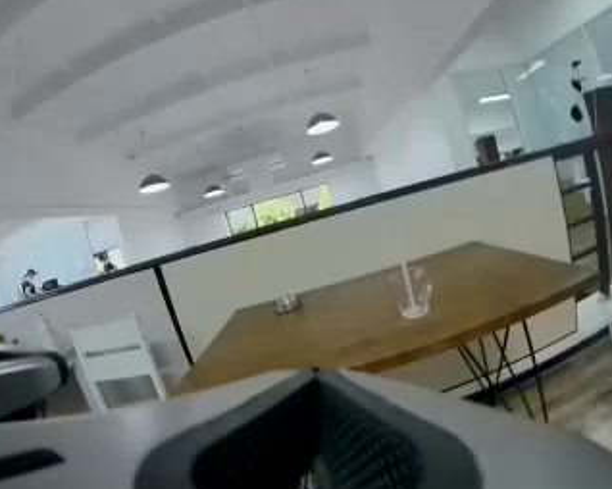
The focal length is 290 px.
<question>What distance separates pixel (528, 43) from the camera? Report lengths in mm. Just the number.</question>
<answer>2838</answer>
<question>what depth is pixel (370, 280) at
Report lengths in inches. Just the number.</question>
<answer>40.5</answer>
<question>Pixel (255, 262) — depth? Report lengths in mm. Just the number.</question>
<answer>1140</answer>
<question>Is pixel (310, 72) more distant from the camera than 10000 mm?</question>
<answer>no</answer>
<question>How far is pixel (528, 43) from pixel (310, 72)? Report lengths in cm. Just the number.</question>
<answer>346.3</answer>
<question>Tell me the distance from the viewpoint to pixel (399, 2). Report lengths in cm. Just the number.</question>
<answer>273.9</answer>
